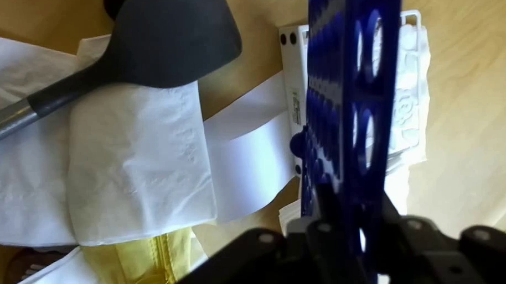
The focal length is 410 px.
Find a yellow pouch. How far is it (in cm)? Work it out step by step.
Location: (139, 267)
Endpoints: (102, 281), (190, 266)
Span in the image = √((190 - 102)² + (281 - 266)²) = 89 px
True span ≈ 7.4 cm
Distance = focal length · true span / span in the image = 410 · 7.4 / 89 = 34.1 cm
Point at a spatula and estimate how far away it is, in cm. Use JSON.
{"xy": [174, 41], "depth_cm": 32.9}
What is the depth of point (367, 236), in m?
0.136
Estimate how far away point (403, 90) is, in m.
0.449
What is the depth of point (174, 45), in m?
0.329
